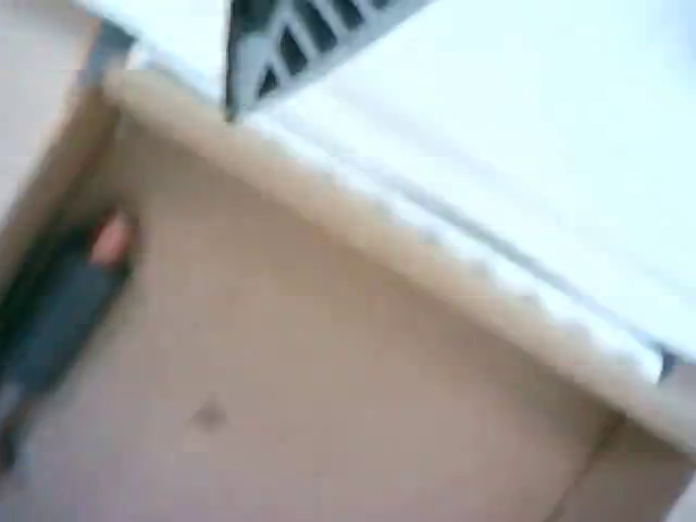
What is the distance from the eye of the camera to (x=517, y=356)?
279 millimetres

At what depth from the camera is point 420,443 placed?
263 millimetres

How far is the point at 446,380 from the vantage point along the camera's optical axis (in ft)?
0.89

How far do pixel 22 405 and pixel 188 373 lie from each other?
0.08m

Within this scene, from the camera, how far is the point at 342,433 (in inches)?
10.26

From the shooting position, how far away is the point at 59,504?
0.24m

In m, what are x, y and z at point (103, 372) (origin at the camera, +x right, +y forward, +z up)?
(-0.124, 0.259, -0.062)

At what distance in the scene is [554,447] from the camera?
26.7cm

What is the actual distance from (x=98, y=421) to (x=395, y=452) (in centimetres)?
15.4

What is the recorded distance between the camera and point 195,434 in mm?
255

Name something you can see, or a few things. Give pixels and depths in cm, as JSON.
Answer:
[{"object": "box floor", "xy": [327, 413], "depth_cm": 26.3}]

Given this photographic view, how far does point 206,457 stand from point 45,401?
0.09 meters

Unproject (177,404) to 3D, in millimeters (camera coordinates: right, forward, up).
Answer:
(-85, 258, -78)

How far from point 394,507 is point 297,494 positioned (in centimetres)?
5.0

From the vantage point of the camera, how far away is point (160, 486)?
0.25m
